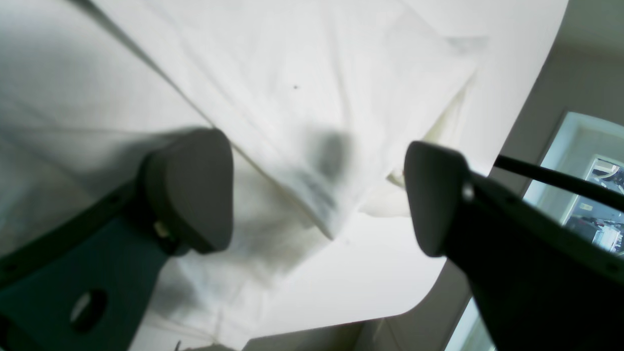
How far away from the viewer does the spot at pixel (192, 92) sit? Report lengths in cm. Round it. 10 cm
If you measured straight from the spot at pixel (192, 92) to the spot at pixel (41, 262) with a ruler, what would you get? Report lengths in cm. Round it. 7 cm
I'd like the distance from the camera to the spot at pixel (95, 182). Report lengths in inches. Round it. 4 in
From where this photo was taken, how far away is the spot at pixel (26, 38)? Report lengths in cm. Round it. 8 cm
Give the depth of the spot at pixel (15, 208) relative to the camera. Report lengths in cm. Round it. 9 cm
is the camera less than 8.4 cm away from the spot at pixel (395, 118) no
